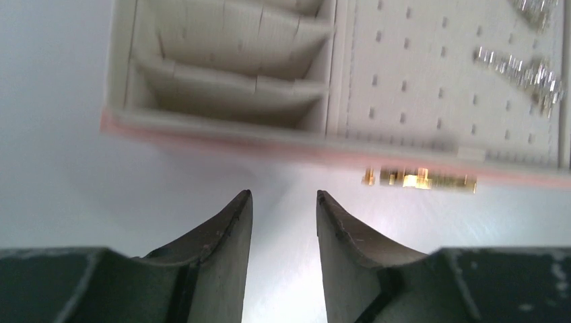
Out of the gold clasp located at (421, 179) and the spot at pixel (387, 298), the one further from the camera is the gold clasp located at (421, 179).
Between the spot at pixel (345, 144) and the spot at pixel (217, 196), the greater distance from the camera belongs to the spot at pixel (217, 196).
The straight-line distance between the spot at pixel (280, 215) and the gold clasp located at (421, 179) is 8 centimeters.
Relative to the camera, the spot at pixel (280, 215) sits at a depth of 17 centimeters.
Between the spot at pixel (195, 154) and the spot at pixel (328, 140), the greater distance from the camera belongs to the spot at pixel (195, 154).
The photo places the spot at pixel (138, 239) at a depth of 15 centimeters.
Measured in 3D, the distance from the spot at pixel (345, 144) to the spot at pixel (195, 154) is 9 centimeters.
